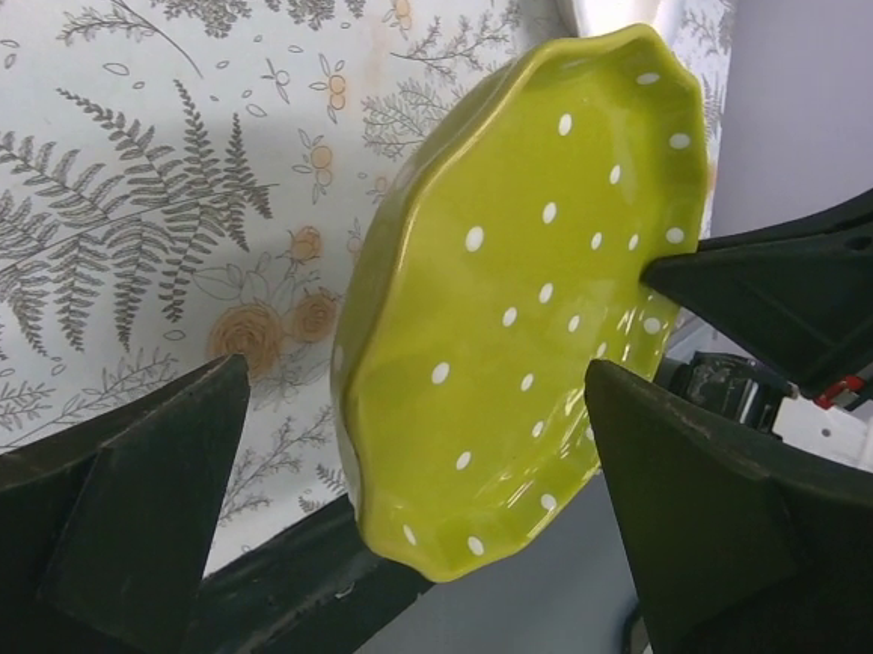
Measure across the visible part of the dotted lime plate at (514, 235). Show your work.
Physical span ≈ 17.1 cm
Edge pixels: (384, 554), (648, 27)
Apparent span = √((648 - 384)² + (554 - 27)²) = 589 px
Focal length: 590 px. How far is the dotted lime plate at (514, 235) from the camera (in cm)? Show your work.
Distance from the camera = focal length × physical span / apparent span = 590 × 17.1 / 589 = 17.1 cm
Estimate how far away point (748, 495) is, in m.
0.07
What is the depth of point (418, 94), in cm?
33.2
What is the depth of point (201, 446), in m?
0.12
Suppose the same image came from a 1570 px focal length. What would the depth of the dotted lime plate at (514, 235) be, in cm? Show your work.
Distance from the camera = focal length × physical span / apparent span = 1570 × 17.1 / 589 = 45.6 cm
